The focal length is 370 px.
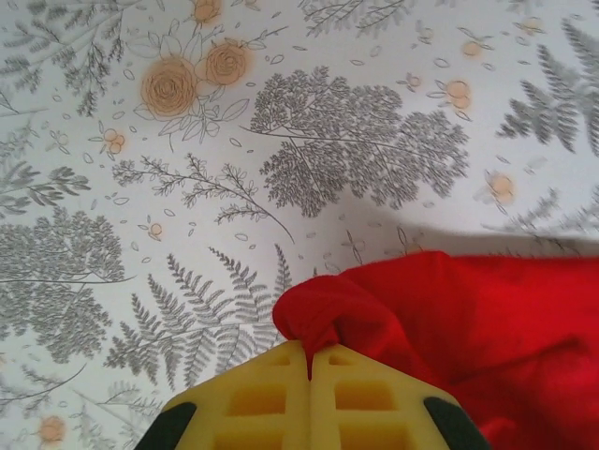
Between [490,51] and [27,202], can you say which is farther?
[27,202]

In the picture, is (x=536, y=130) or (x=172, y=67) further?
(x=172, y=67)

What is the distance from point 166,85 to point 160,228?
3.68 inches

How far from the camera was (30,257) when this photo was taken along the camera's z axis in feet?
0.840

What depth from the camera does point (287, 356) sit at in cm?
8.1

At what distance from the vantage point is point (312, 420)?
0.059m

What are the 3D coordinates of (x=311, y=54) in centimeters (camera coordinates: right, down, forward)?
(0.5, -10.4, 22.2)

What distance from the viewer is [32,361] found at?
25.6cm

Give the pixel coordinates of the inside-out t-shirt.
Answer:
(468, 329)

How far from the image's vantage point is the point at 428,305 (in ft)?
0.645

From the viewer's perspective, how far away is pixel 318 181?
0.727ft

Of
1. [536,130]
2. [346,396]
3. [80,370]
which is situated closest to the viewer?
[346,396]

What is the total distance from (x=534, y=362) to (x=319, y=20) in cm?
22.8

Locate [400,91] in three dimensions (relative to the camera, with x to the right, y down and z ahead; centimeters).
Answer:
(5.7, -7.9, 21.3)

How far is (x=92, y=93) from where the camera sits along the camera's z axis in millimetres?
247

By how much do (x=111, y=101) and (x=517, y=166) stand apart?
25.8 cm

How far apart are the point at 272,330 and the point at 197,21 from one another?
0.667 feet

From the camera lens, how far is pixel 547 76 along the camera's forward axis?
200 millimetres
